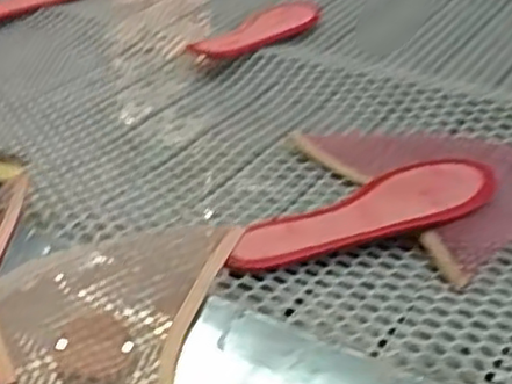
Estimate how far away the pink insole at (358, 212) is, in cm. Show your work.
Opposite edges: (234, 246), (494, 177)
True span ≈ 20.2 cm
Apparent span = √((494 - 234)² + (246 - 177)²) = 269 px
Focal length ≈ 790 px
Distance from the camera = focal length × true span / apparent span = 790 × 20.2 / 269 = 59.3 cm
